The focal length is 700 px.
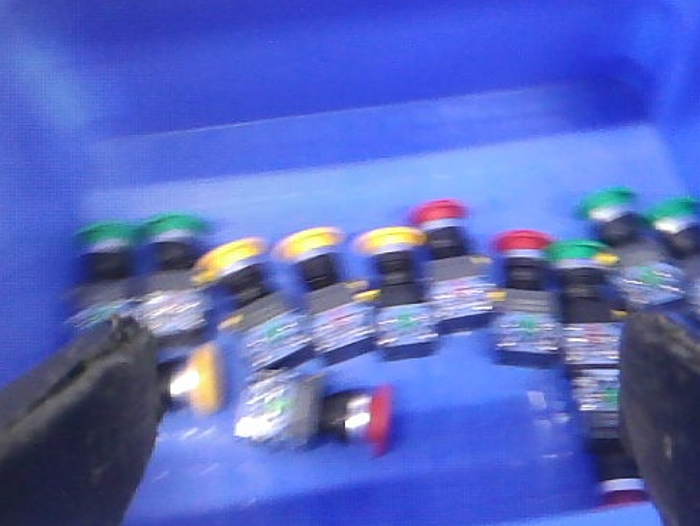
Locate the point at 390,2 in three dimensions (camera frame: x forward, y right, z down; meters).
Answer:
(0.409, 0.024, -0.156)

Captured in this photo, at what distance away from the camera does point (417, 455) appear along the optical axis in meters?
0.400

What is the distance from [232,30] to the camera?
41.5 centimetres

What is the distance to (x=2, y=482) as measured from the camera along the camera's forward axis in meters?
0.075

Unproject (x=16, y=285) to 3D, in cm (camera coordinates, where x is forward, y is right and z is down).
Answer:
(35.8, -16.3, 1.0)

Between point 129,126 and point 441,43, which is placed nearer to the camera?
point 441,43

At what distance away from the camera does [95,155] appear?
1.590ft

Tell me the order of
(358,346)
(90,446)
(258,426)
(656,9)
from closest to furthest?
1. (90,446)
2. (258,426)
3. (358,346)
4. (656,9)

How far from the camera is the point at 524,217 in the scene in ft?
1.510

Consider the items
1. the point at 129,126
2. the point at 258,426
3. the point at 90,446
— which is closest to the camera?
the point at 90,446

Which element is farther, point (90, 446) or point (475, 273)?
point (475, 273)

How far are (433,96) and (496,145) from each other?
2.29 inches

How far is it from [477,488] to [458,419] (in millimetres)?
37

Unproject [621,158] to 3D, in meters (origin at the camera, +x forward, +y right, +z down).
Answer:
(0.477, 0.189, -0.072)

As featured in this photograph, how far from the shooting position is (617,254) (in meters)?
0.415

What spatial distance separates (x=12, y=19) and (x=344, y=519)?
320 millimetres

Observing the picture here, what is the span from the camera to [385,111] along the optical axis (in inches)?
19.60

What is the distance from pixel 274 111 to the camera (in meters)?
0.488

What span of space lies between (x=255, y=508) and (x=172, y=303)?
0.393ft

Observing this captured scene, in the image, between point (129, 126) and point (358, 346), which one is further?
point (129, 126)

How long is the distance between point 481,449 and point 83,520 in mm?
334

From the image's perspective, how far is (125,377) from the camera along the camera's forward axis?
0.098 m

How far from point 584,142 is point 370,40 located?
170 mm
